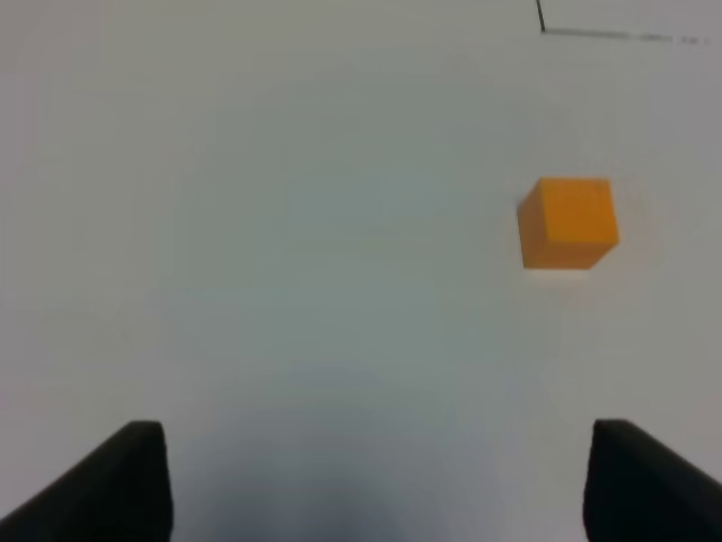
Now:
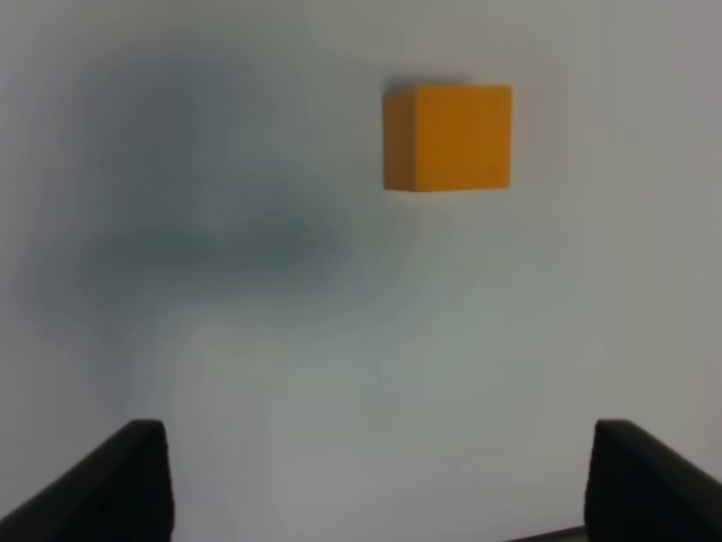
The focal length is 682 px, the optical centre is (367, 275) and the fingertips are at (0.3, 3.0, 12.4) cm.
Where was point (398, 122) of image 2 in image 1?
[530, 212]
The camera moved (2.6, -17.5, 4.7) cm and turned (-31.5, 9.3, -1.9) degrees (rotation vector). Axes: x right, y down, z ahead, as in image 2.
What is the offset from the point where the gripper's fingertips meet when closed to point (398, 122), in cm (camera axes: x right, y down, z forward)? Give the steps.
In image 1: (530, 212)
Lens distortion: small
With the camera's turn undone = (530, 212) rotated by (31.5, -9.3, 1.9) degrees = (447, -221)
Disparity in y = -221 - 122 = -343 px
Pixels from centre = -221 - 275 = -496 px
Depth = (focal length · move down - pixels from centre · move ahead) / disparity = (682 · (-17.5) - (-496) · 4.7) / (-343) = (-11935 - (-2331.2)) / (-343) = -9603.8 / (-343) = 28.0 cm
Right of the camera = (x - centre x) · depth / focal length = (398 - 367) · 28.0 / 682 = 1.3 cm
Down from the camera = (y - centre y) · depth / focal length = (122 - 275) · 28.0 / 682 = -6.3 cm
From the fingertips = (right, down, depth) - fingertips = (1.3, -6.3, 28.0) - (0.3, 3.0, 12.4) = (1.0, -9.3, 15.6) cm
Between the fingers? no
